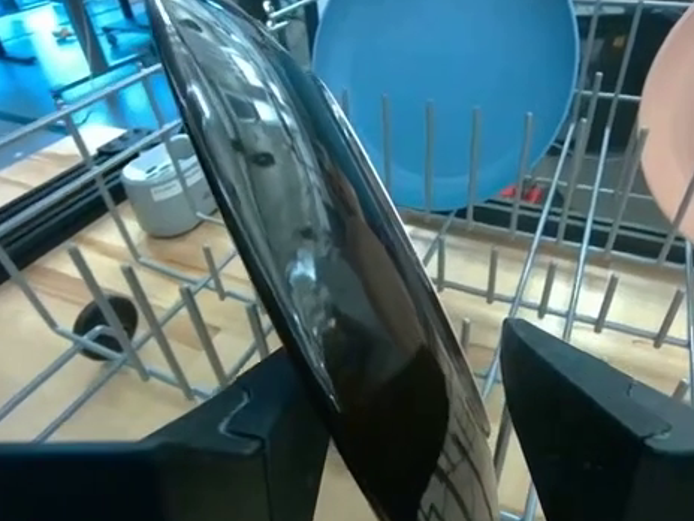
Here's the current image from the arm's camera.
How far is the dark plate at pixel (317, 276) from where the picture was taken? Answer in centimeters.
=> In camera coordinates, the dark plate at pixel (317, 276) has a depth of 8 cm.
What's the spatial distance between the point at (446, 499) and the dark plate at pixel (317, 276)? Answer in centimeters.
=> Measured in 3D, the distance from the point at (446, 499) to the dark plate at pixel (317, 276) is 5 cm.
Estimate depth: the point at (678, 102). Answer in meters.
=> Looking through the camera, the point at (678, 102) is about 0.28 m away.
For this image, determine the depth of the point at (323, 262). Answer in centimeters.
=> Seen from the camera, the point at (323, 262) lies at a depth of 8 cm.
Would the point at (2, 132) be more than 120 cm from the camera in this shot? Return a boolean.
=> true
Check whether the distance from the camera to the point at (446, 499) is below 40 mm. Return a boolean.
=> false
